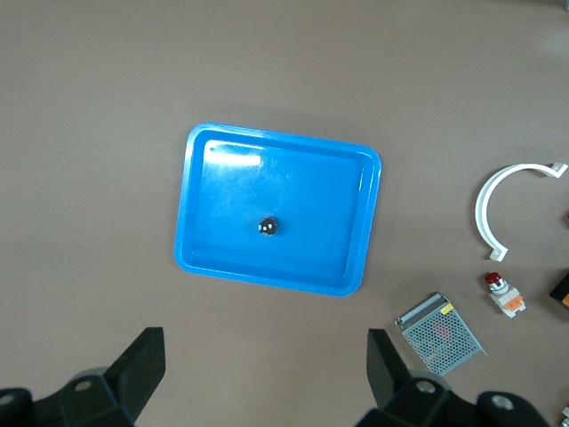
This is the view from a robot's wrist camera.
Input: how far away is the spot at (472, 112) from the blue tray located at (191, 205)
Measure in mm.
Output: 520 mm
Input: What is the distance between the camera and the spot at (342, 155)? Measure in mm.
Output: 597 mm
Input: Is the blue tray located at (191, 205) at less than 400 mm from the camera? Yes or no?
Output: No
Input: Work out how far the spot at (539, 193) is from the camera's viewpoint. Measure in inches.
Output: 24.0 in
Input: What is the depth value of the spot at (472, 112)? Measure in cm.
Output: 59.8 cm
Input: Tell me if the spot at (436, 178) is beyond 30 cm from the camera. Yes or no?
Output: Yes
